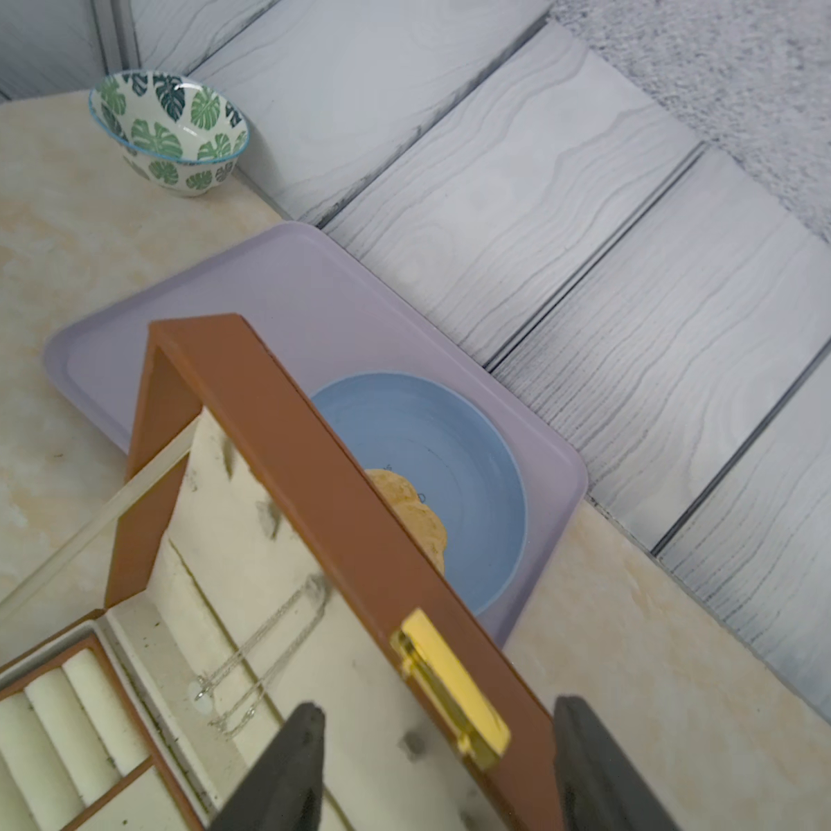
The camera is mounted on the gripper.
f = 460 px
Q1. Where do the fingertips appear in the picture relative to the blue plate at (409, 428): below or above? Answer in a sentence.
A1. The fingertips appear below the blue plate at (409, 428) in the picture.

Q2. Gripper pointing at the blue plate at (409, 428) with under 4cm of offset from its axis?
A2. No

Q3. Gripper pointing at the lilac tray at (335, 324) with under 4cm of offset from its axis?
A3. No

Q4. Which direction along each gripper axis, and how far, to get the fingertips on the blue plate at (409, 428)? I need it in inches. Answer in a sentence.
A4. The gripper should go 1.0in to the left, 3.0in down and 11.4in forward.

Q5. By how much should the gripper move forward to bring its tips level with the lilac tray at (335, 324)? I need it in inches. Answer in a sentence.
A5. The fingertips would come level with the lilac tray at (335, 324) after a forward move of 14.2in.

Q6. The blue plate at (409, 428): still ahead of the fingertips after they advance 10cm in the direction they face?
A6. Yes

